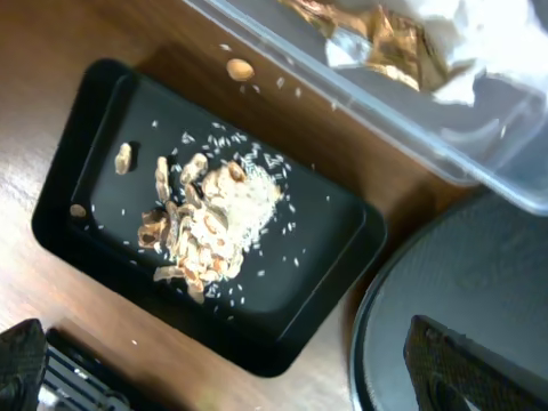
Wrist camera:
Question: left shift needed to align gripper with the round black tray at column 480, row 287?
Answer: No

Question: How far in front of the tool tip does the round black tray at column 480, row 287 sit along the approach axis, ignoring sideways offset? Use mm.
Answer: Approximately 179 mm

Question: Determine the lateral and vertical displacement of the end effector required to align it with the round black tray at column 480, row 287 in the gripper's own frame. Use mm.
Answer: Right 213 mm / down 126 mm

